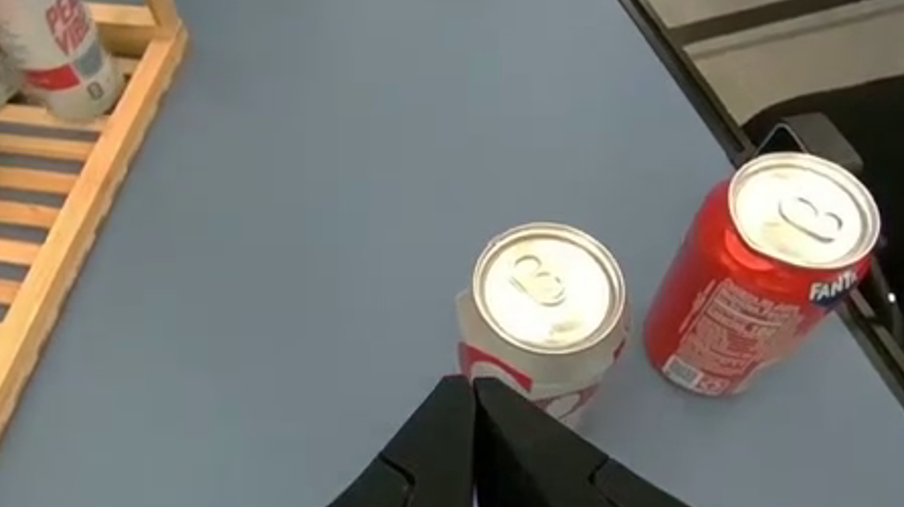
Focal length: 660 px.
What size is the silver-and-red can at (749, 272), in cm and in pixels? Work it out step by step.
Physical size ≈ 12.6 cm
Edges: (655, 367), (848, 174)
Size in pixels = √((848 - 655)² + (367 - 174)²) = 273 px
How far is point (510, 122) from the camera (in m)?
0.432
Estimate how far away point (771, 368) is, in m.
0.345
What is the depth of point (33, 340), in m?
0.349
